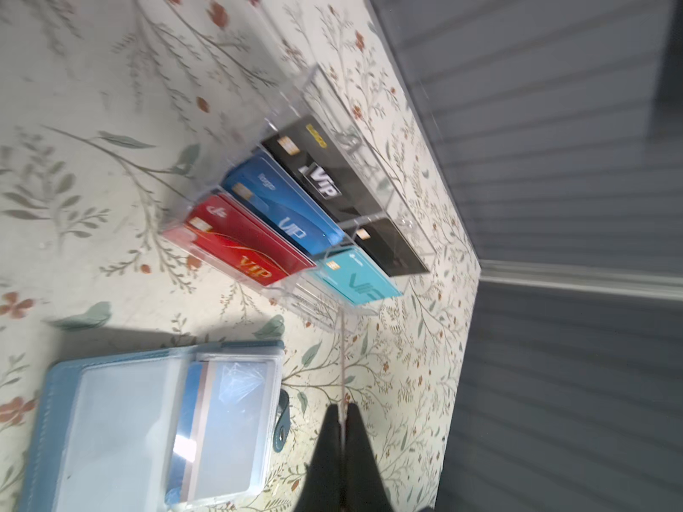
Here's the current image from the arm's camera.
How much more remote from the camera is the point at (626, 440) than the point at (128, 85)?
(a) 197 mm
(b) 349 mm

(b) 349 mm

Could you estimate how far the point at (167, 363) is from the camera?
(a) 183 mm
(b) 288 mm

(a) 183 mm

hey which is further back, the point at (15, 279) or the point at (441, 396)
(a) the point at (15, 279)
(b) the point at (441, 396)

(b) the point at (441, 396)

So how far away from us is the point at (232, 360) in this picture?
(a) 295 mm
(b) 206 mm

(b) 206 mm

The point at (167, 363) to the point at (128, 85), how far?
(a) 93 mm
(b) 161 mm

(b) 161 mm

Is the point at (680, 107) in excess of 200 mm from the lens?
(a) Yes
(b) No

(a) Yes

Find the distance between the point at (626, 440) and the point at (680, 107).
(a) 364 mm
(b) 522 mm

(b) 522 mm

